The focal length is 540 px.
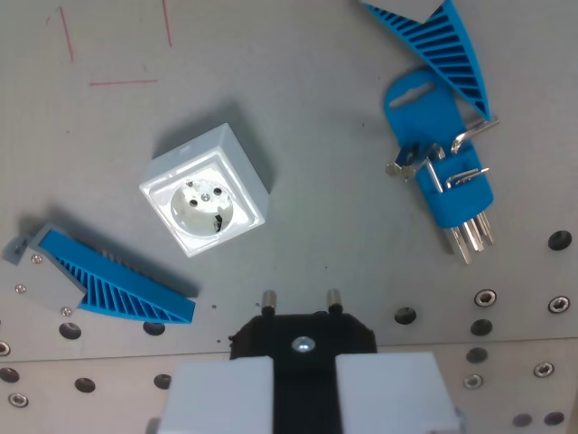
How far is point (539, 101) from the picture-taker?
1.228 feet

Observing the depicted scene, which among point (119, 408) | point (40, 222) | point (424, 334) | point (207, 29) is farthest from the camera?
point (119, 408)

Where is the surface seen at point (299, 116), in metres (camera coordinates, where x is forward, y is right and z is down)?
(0.379, 0.005, -0.073)

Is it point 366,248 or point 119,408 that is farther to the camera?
point 119,408

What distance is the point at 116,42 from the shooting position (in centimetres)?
35.6

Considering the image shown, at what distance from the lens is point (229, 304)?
0.46 metres

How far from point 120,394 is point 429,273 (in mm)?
295

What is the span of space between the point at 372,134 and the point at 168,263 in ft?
0.61

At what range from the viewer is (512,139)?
387mm

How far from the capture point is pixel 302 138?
1.268 feet

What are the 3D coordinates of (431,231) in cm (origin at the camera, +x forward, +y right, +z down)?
(42.3, 10.7, 0.6)

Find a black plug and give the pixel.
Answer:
(303,336)

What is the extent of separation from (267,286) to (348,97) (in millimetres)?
165

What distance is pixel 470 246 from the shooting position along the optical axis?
406 mm

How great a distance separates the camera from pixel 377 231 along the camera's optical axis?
422mm

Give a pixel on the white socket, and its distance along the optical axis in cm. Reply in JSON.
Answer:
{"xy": [205, 191], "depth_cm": 36.8}

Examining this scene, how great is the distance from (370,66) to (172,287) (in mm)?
229

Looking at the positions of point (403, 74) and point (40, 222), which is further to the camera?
point (40, 222)

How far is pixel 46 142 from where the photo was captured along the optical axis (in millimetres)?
389
